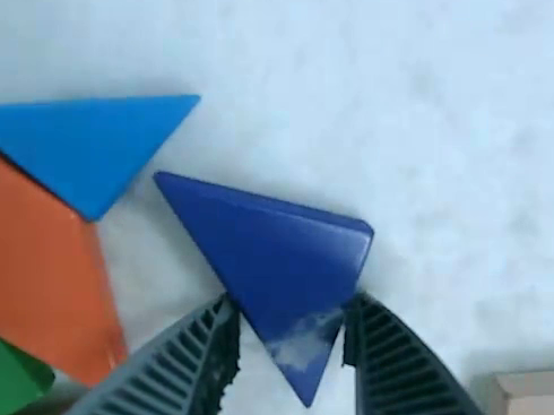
| distance from camera to the light blue triangle @ (x=79, y=141) | 98mm |
| measured depth of point (x=266, y=282) | 108mm |
| point (x=296, y=398) rearward offset from the orange parallelogram @ (x=24, y=249) | 22mm |
| shallower of point (x=510, y=345) and point (x=60, y=97) | point (x=60, y=97) |
| d(point (x=266, y=282), the orange parallelogram @ (x=24, y=249)) | 50mm |
| dist the light blue triangle @ (x=79, y=141) to point (x=163, y=279) | 35mm |
| the dark blue triangle @ (x=271, y=260) depth estimate | 107mm |
